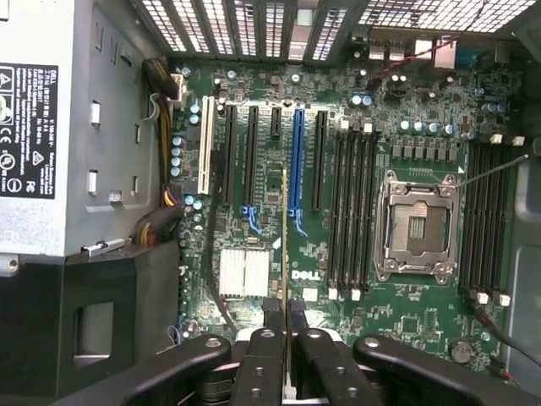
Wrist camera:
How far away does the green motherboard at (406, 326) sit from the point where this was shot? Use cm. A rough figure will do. 31 cm
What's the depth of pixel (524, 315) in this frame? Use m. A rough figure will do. 0.30 m
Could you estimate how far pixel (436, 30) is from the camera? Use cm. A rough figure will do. 27 cm
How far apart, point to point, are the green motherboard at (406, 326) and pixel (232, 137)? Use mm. 241 mm
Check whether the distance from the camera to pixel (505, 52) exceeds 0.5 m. No
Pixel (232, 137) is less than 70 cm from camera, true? Yes
